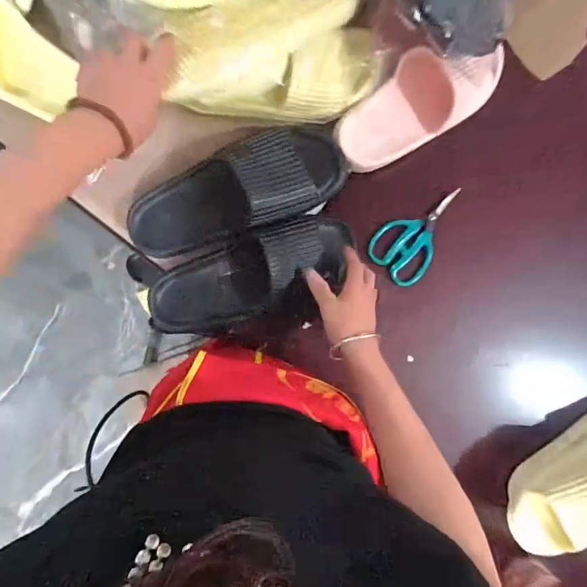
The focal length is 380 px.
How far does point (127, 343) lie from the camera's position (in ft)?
3.99

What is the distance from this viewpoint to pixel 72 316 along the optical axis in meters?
1.18

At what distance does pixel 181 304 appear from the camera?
484mm

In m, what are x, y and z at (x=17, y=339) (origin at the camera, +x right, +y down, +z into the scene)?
(-0.868, 0.144, 1.195)

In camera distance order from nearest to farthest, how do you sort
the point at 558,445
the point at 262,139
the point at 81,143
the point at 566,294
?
the point at 81,143, the point at 262,139, the point at 558,445, the point at 566,294

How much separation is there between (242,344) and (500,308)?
0.85 meters

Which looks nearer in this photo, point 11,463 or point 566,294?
point 566,294

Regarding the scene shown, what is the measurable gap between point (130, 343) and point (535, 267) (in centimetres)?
120.0

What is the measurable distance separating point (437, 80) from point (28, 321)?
4.297ft

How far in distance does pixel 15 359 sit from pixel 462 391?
1391 mm

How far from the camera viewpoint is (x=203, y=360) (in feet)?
1.29

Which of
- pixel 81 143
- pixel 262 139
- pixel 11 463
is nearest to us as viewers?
pixel 81 143

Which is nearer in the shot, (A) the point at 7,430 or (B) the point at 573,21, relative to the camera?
(B) the point at 573,21

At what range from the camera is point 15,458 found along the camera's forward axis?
1.10m

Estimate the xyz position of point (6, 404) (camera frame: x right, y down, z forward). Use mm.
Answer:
(-854, 331, 1128)

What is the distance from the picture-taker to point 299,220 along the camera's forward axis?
1.571 feet

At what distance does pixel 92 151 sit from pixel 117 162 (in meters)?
0.15

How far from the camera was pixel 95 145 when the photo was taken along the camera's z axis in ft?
1.10

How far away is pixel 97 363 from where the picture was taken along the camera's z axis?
1.20 metres

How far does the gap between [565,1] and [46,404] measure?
4.923ft

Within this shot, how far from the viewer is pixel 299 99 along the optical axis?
1.484 feet

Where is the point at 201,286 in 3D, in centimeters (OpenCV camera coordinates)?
(-11.7, -0.9, 48.6)
